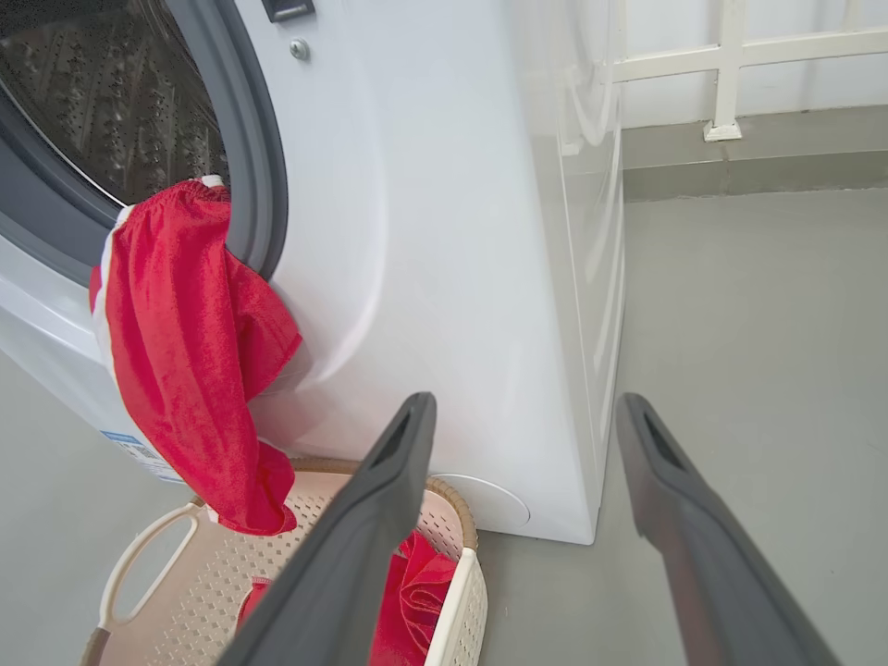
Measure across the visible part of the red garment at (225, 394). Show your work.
Physical size ≈ 26.4 cm
Edge pixels: (131, 207), (292, 528)
Apparent size = √((292 - 131)² + (528 - 207)²) = 359 px
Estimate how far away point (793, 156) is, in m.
0.83
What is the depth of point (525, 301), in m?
0.23
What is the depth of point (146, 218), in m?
0.30
